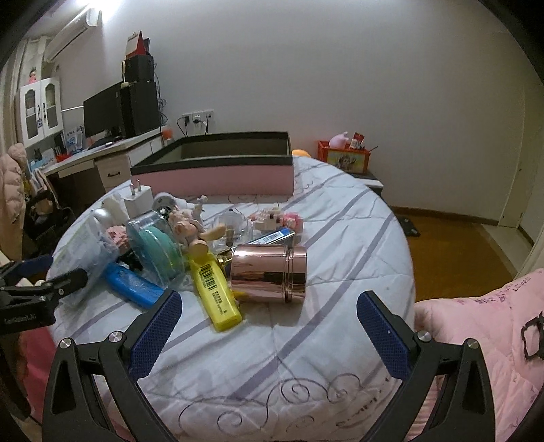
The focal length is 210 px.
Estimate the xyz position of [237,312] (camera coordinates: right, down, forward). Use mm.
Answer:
(-21, 57, 141)

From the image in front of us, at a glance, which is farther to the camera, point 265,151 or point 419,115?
point 419,115

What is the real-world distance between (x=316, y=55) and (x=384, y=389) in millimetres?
1561

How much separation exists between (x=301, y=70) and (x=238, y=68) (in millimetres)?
417

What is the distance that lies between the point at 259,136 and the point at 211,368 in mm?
480

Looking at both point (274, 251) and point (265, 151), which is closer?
point (274, 251)

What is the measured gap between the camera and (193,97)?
3.896 ft

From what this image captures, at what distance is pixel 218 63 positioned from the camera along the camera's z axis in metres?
1.038

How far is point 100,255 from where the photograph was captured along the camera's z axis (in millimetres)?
149

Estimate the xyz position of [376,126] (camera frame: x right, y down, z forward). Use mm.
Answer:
(787, -774, 1229)

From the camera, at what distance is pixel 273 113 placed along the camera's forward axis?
49.50 inches

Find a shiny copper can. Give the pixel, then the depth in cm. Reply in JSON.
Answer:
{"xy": [269, 272], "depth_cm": 14.6}

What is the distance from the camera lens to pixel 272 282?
14.5 cm

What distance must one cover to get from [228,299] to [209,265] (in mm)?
42

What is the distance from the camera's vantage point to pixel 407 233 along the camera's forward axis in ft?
4.446

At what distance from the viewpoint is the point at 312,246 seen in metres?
0.212

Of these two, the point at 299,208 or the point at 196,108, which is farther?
the point at 196,108

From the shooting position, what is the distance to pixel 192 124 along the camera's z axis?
1299 millimetres
